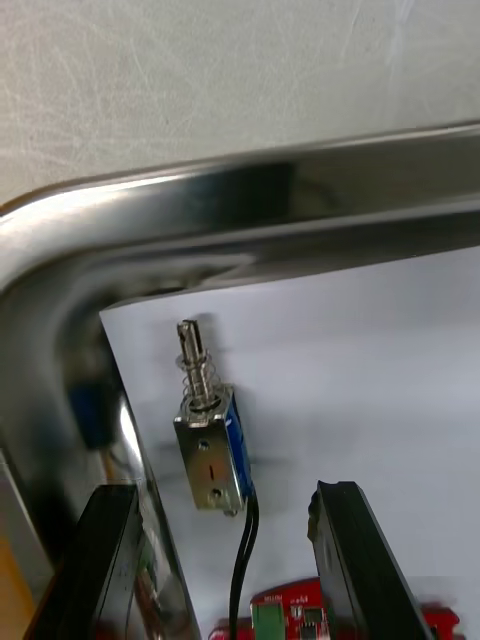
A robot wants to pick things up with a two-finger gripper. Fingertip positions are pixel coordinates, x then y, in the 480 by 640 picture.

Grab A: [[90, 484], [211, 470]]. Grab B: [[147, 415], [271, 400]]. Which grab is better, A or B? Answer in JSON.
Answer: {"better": "B", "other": "finger_hits_object"}

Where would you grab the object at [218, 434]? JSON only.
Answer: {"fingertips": [[140, 421], [279, 398]]}

